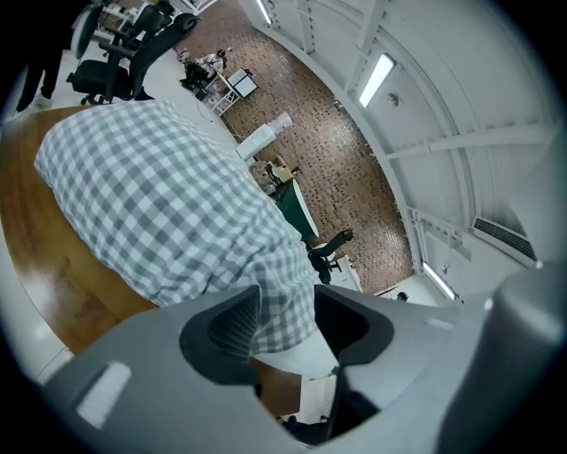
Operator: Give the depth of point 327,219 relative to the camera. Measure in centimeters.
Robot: approx. 317.9 cm
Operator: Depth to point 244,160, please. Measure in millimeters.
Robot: approx. 2722 mm
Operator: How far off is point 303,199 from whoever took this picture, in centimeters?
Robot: approx. 311.3 cm
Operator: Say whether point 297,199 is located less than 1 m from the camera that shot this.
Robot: no
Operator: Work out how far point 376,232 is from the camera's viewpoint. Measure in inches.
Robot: approx. 122.4 in
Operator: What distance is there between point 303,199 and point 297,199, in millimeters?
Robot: approx. 675 mm
